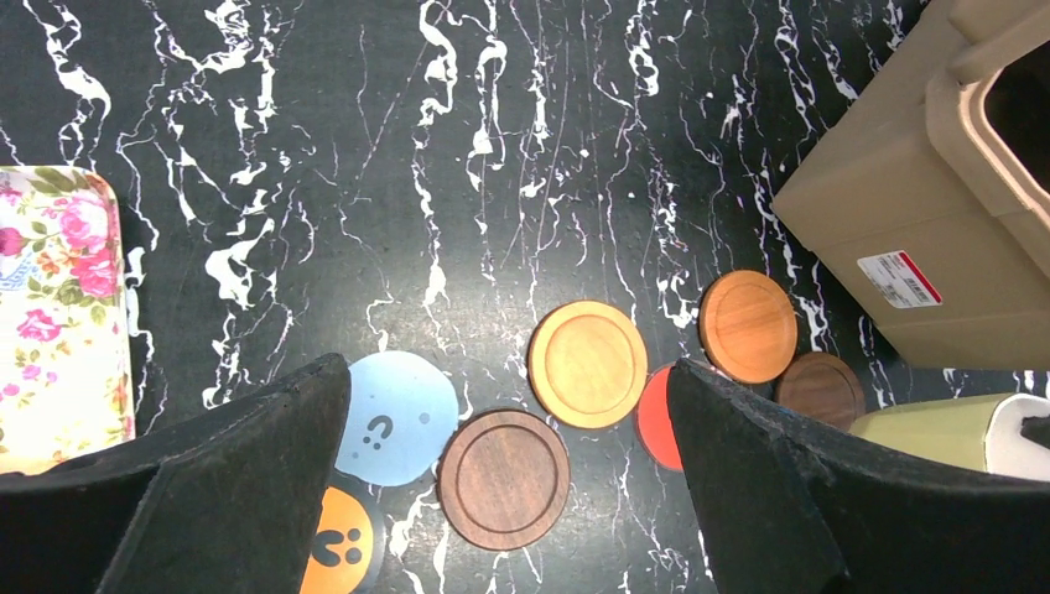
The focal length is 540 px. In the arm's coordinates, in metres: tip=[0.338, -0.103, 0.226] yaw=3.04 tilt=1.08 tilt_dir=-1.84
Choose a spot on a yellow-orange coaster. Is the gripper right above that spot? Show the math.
Yellow-orange coaster: pixel (588, 361)
Spot straight below the gripper: (412, 384)
Offset right in the image ~ 0.122 m
Offset up in the image ~ 0.017 m
Image right, in the arm's axes = (cos(yaw), sin(yaw)) = (cos(3.04), sin(3.04)) = (-0.995, 0.101)
Image up, in the arm's axes = (-sin(yaw), cos(yaw)) = (-0.101, -0.995)
Move = offset right * image right + offset up * image up = 0.122 * (-0.995, 0.101) + 0.017 * (-0.101, -0.995) = (-0.123, -0.005) m
Target = tip + move = (0.338, -0.103) + (-0.123, -0.005) = (0.215, -0.108) m
Length of the move = sqrt((-0.123)**2 + (-0.005)**2) = 0.123 m
Lined up (within 0.02 m)? 0.123 >= 0.02, so no
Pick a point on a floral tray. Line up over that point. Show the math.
Floral tray: pixel (67, 415)
Spot straight below the gripper: (412, 384)
Offset right in the image ~ -0.185 m
Offset up in the image ~ -0.019 m
Image right, in the arm's axes = (cos(yaw), sin(yaw)) = (cos(3.04), sin(3.04)) = (-0.995, 0.101)
Image up, in the arm's axes = (-sin(yaw), cos(yaw)) = (-0.101, -0.995)
Move = offset right * image right + offset up * image up = -0.185 * (-0.995, 0.101) + (-0.019) * (-0.101, -0.995) = (0.186, 0.000) m
Target = tip + move = (0.338, -0.103) + (0.186, 0.000) = (0.524, -0.103) m
Length of the move = sqrt(0.186**2 + 0.000**2) = 0.186 m
Lined up already (within 0.02 m)? 0.186 >= 0.02, so no
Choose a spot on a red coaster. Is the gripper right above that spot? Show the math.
Red coaster: pixel (654, 417)
Spot straight below the gripper: (412, 384)
Offset right in the image ~ 0.176 m
Offset up in the image ~ -0.021 m
Image right, in the arm's axes = (cos(yaw), sin(yaw)) = (cos(3.04), sin(3.04)) = (-0.995, 0.101)
Image up, in the arm's axes = (-sin(yaw), cos(yaw)) = (-0.101, -0.995)
Move = offset right * image right + offset up * image up = 0.176 * (-0.995, 0.101) + (-0.021) * (-0.101, -0.995) = (-0.173, 0.039) m
Target = tip + move = (0.338, -0.103) + (-0.173, 0.039) = (0.165, -0.064) m
Length of the move = sqrt((-0.173)**2 + 0.039**2) = 0.177 m
Lined up (within 0.02 m)? 0.177 >= 0.02, so no
